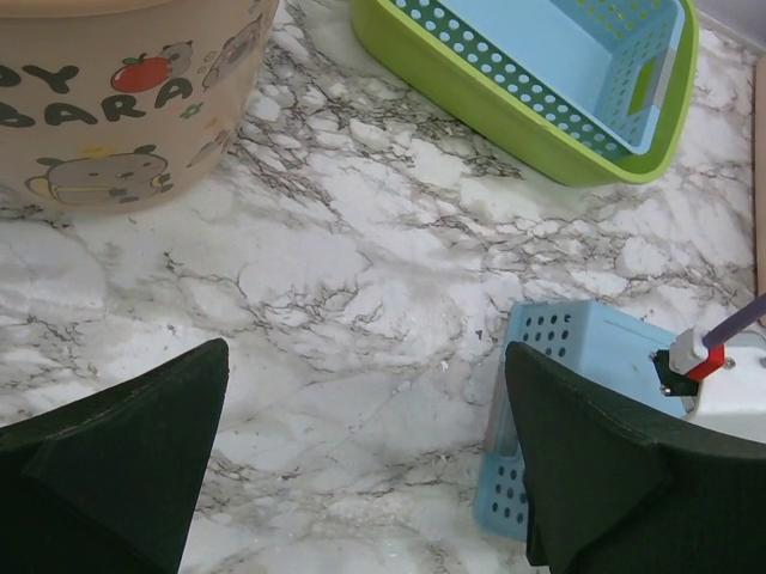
(1) Left or right: which way does the tan bucket located at (123, 92) travel to reach the green container located at (395, 38) in this shot?
Solution: right
(2) hey, quick one: if someone slid the tan bucket located at (123, 92) over to the green container located at (395, 38), would it be getting closer to the camera or farther from it?
Solution: farther
(3) in this photo, which way does the blue basket located at (594, 340) have to slide to end up at the tan bucket located at (123, 92): right or left?
Solution: left
(4) To get to the tan bucket located at (123, 92), does the blue basket located at (594, 340) need to travel up or down in the frame?
Solution: up
(5) Image-space vertical direction needed to move the green container located at (395, 38) onto the blue basket located at (594, 340): up or down?
Solution: down
